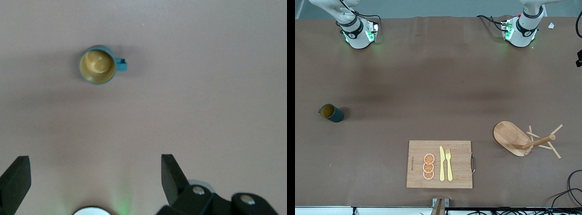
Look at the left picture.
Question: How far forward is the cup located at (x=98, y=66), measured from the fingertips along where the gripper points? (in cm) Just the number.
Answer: 42.2

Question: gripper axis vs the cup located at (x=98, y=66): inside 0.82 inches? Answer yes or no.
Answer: no

